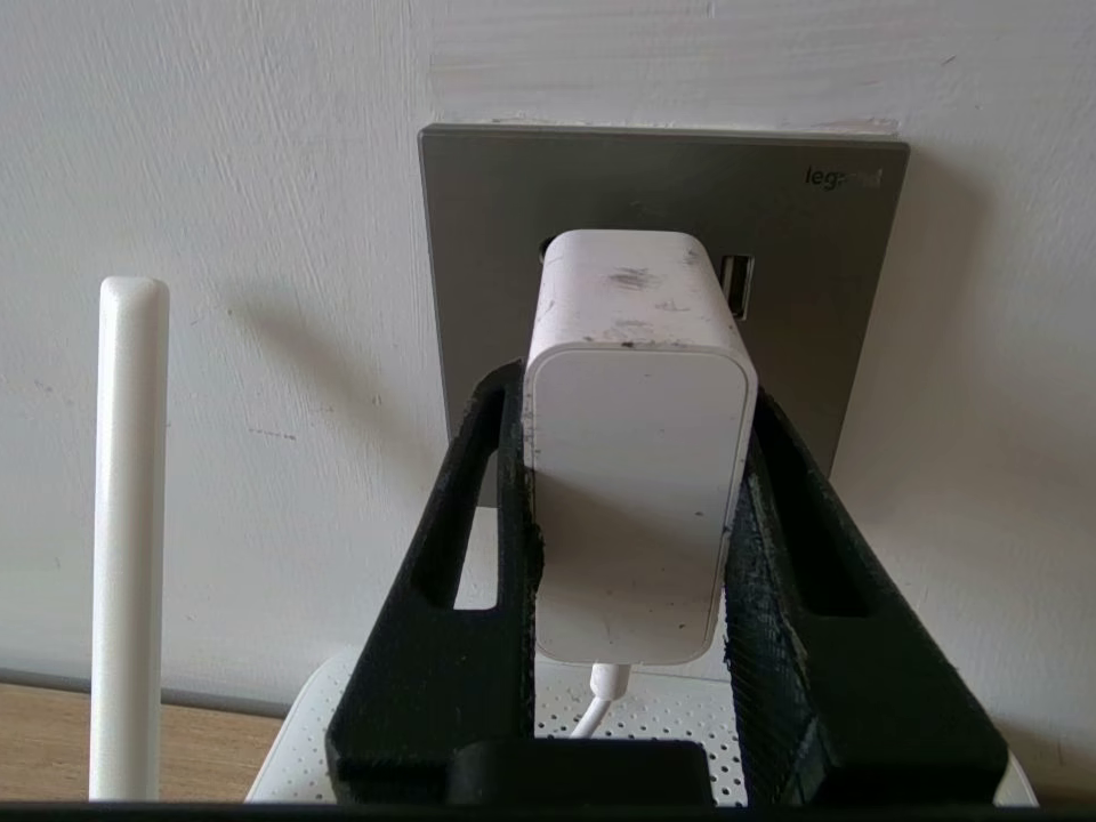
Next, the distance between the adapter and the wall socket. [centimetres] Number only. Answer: 5.4
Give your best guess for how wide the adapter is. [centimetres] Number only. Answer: 3.0
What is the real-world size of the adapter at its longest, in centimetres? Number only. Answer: 7.1
